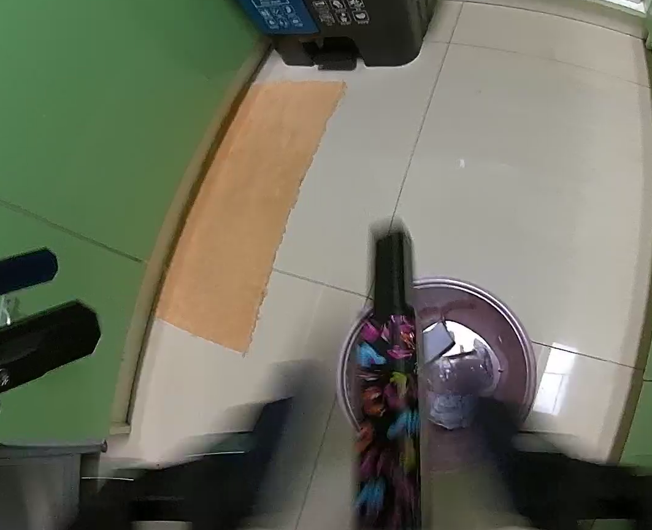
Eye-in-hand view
The spot at pixel (x=602, y=424) sits 16.7 in from the camera.
Checking the spot at pixel (x=260, y=102) against the spot at pixel (x=444, y=46), the farther from the camera turns out to be the spot at pixel (x=260, y=102).
The camera's distance to the spot at pixel (x=298, y=293) comes out to 26.7 in.
The camera is separated from the spot at pixel (x=65, y=211) by 21.6 in.
From the look of it, the spot at pixel (x=437, y=367) is 18.8 in from the camera.
Along the camera's viewing axis, the spot at pixel (x=297, y=349) is 25.6 in out.
